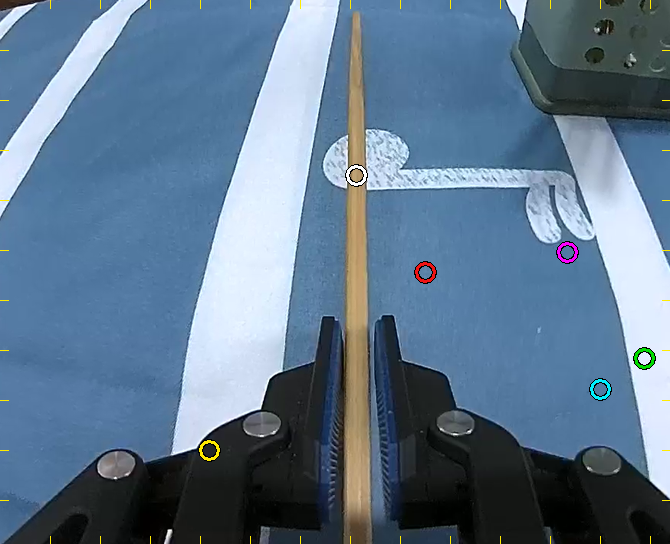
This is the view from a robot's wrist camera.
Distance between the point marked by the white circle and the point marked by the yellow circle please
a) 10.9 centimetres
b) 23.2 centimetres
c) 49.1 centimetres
a

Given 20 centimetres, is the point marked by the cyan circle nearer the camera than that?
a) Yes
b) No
a

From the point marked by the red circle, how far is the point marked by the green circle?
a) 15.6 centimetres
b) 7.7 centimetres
b

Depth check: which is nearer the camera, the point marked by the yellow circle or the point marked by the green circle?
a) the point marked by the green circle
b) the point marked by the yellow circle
b

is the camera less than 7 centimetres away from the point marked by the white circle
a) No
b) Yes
a

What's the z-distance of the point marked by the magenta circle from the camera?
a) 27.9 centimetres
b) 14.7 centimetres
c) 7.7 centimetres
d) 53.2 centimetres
b

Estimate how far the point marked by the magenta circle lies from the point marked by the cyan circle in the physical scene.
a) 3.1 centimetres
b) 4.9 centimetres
b

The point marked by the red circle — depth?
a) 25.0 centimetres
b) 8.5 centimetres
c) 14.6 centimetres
c

